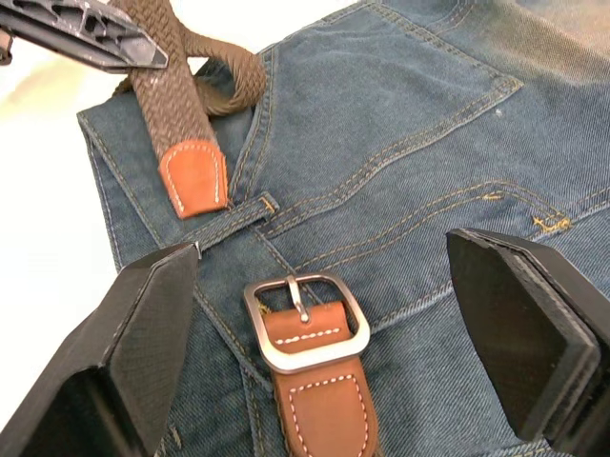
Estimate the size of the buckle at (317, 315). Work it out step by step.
Physical size: about 3.9 cm
Edge pixels: (256, 333), (358, 304)
Size in the image = sqrt((358 - 256)^2 + (333 - 304)^2) = 106 px
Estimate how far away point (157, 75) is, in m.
0.183
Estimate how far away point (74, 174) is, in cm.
20.7
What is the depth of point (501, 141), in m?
0.212
